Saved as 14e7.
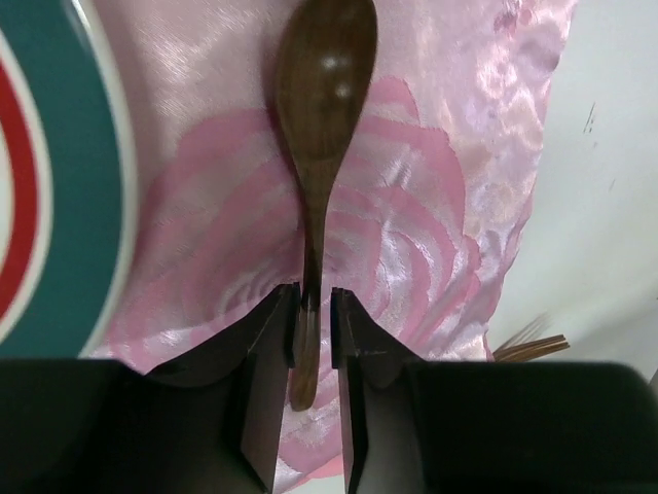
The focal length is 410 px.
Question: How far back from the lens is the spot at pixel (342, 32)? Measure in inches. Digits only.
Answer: 4.2

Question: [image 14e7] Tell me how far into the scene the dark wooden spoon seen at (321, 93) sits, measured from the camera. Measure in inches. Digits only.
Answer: 4.5

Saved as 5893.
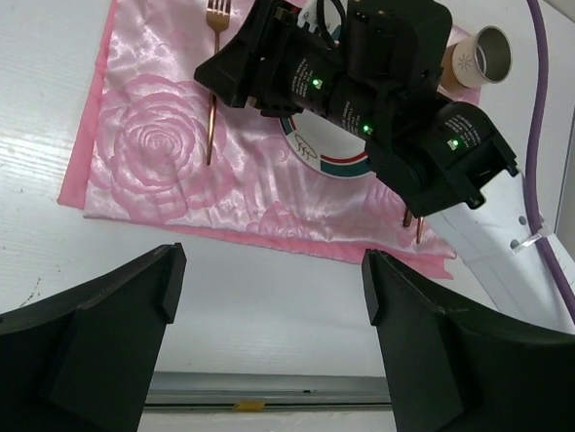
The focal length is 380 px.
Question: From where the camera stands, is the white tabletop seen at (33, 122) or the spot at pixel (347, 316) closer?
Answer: white tabletop seen at (33, 122)

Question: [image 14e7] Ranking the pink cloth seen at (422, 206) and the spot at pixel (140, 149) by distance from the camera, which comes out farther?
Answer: pink cloth seen at (422, 206)

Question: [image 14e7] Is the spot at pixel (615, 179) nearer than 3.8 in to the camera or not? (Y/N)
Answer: N

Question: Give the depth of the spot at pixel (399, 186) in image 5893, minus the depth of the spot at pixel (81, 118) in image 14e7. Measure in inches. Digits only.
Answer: 7.8

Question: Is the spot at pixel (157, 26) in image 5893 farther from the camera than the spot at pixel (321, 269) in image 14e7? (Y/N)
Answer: Y

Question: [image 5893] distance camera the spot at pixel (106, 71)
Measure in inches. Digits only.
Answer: 15.3

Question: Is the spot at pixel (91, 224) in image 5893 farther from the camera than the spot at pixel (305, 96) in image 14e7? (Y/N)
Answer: Y

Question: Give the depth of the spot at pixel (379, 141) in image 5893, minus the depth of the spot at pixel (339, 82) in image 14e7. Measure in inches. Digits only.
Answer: 6.9

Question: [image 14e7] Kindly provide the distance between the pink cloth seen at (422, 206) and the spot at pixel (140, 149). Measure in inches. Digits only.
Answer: 4.1

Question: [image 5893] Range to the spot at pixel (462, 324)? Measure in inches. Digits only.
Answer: 3.0

